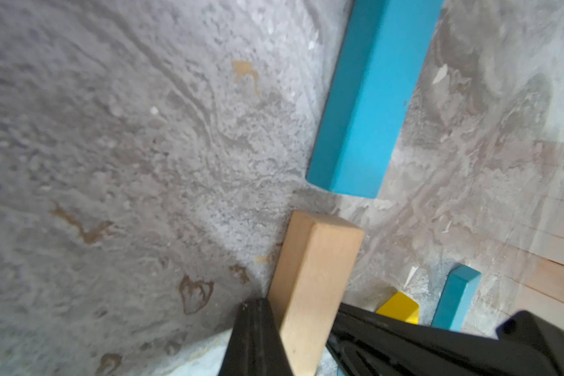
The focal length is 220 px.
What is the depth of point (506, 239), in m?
0.271
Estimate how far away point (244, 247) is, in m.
0.086
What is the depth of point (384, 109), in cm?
7.9
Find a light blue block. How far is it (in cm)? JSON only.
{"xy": [396, 10], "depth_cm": 7.0}
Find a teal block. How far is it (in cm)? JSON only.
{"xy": [463, 278], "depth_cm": 19.8}
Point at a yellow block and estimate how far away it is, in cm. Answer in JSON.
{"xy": [400, 308], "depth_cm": 15.3}
